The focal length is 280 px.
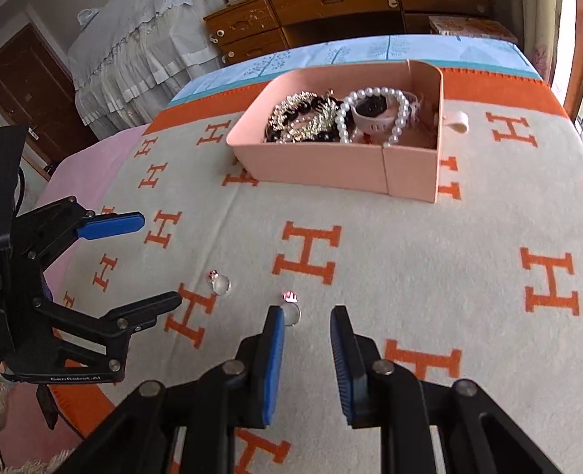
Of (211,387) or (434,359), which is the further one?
(434,359)

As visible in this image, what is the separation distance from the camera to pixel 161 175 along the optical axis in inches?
13.33

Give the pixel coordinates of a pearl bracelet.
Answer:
(369, 110)

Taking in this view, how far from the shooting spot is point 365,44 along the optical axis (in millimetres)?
354

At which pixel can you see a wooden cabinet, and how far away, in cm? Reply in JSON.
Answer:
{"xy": [351, 10], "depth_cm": 76.0}

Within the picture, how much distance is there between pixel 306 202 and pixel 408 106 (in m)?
0.116

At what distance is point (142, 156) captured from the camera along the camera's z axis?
0.405m

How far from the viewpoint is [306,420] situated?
0.138m

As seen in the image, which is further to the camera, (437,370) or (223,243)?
(223,243)

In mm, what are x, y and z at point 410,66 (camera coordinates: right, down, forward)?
(108, -160, 207)

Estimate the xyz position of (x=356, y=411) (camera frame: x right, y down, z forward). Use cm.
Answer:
(1.8, 4.9, 6.5)

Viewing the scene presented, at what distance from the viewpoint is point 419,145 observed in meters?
0.204

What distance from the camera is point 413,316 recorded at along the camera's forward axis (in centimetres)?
14.7

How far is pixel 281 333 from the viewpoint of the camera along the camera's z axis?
0.107 metres

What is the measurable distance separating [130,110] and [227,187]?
170.7 centimetres

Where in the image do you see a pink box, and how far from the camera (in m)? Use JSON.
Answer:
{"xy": [328, 165], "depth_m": 0.195}

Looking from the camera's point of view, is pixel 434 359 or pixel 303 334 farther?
pixel 303 334

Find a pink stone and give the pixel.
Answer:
(291, 308)

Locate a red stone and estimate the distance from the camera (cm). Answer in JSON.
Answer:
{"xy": [220, 283], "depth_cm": 20.8}

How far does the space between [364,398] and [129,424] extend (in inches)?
2.66

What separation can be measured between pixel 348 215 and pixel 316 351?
98 mm

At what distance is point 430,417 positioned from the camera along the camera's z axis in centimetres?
5.8
